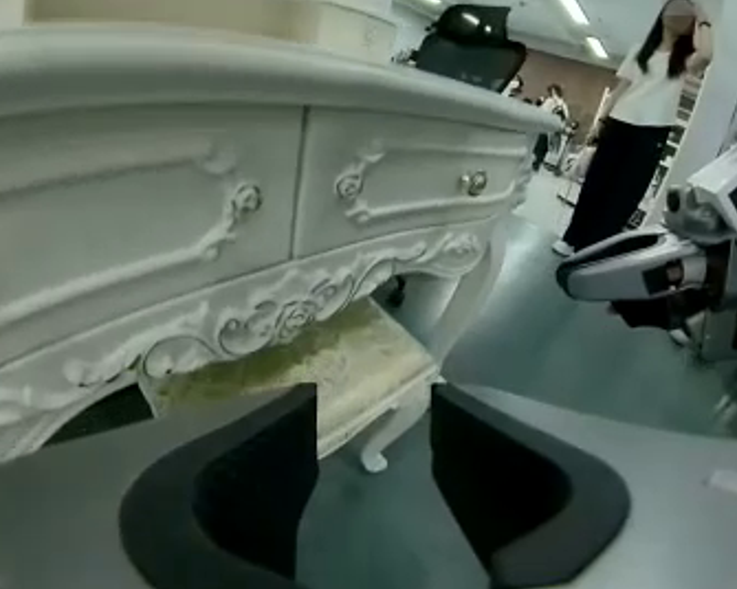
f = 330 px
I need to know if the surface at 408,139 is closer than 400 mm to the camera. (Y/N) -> Y
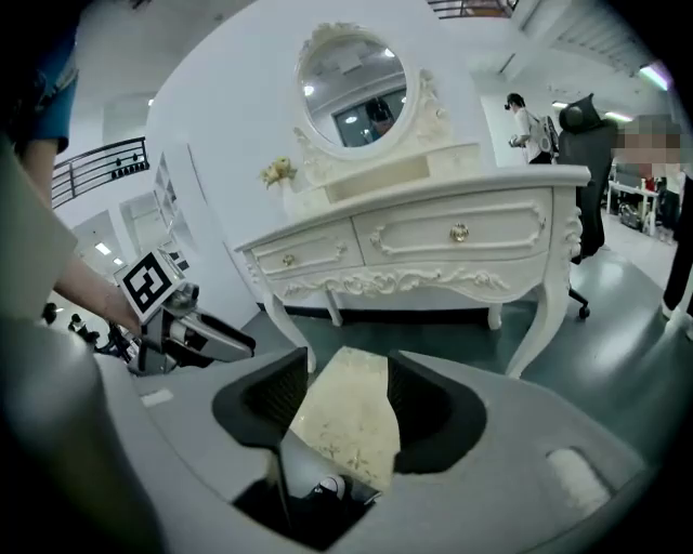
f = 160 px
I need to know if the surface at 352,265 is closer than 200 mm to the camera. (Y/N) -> N
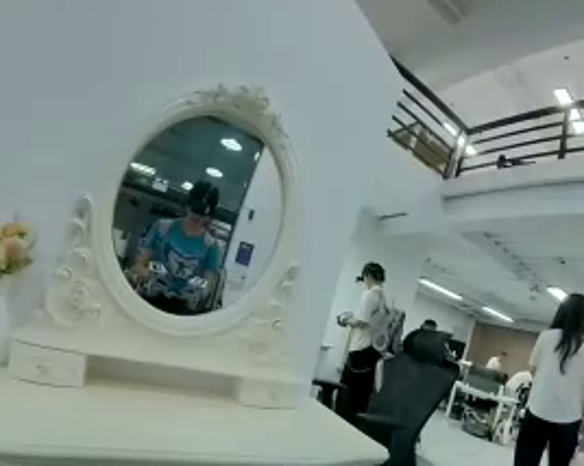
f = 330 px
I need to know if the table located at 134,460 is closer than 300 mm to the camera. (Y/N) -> N
